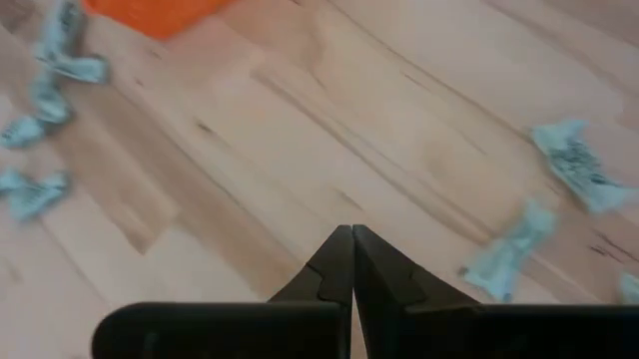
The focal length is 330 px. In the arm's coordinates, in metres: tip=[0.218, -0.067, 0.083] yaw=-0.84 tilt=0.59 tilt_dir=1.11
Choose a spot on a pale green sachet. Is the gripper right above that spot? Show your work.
Pale green sachet: pixel (491, 272)
Spot straight below the gripper: (375, 240)
Offset right in the image ≈ 0.064 m
Offset up in the image ≈ -0.017 m
Image right, in the arm's axes = (cos(yaw), sin(yaw)) = (cos(-0.84), sin(-0.84)) = (0.667, -0.745)
Image up, in the arm's axes = (-sin(yaw), cos(yaw)) = (0.745, 0.667)
Move = offset right × image right + offset up × image up = 0.064 × (0.667, -0.745) + (-0.017) × (0.745, 0.667) = (0.030, -0.059) m
Target = tip + move = (0.218, -0.067) + (0.030, -0.059) = (0.248, -0.126) m
Length of the move = √(0.030² + (-0.059)²) = 0.066 m
Lined up (within 0.02 m)? 0.066 ≥ 0.02, so no
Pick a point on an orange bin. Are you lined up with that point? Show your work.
Orange bin: pixel (156, 15)
Spot straight below the gripper: (375, 240)
Offset right in the image ≈ -0.138 m
Offset up in the image ≈ 0.148 m
Image right, in the arm's axes = (cos(yaw), sin(yaw)) = (cos(-0.84), sin(-0.84)) = (0.667, -0.745)
Image up, in the arm's axes = (-sin(yaw), cos(yaw)) = (0.745, 0.667)
Move = offset right × image right + offset up × image up = -0.138 × (0.667, -0.745) + 0.148 × (0.745, 0.667) = (0.018, 0.202) m
Target = tip + move = (0.218, -0.067) + (0.018, 0.202) = (0.236, 0.135) m
Length of the move = √(0.018² + 0.202²) = 0.203 m
Lined up (within 0.02 m)? 0.203 ≥ 0.02, so no
